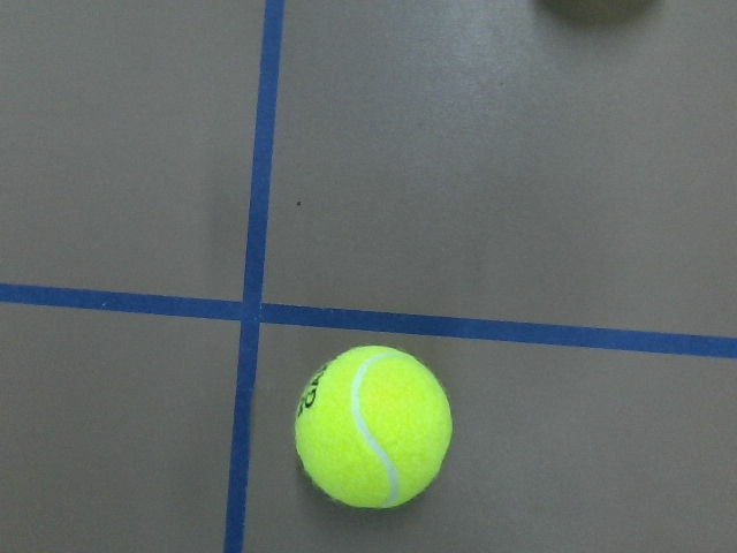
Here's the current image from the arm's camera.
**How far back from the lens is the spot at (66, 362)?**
About 11.1 inches.

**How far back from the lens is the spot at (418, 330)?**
About 10.7 inches.

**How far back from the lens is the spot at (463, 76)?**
About 10.6 inches.

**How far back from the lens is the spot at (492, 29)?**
About 10.6 inches.

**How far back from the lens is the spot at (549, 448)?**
About 10.5 inches.

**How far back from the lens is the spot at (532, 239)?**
About 10.5 inches.

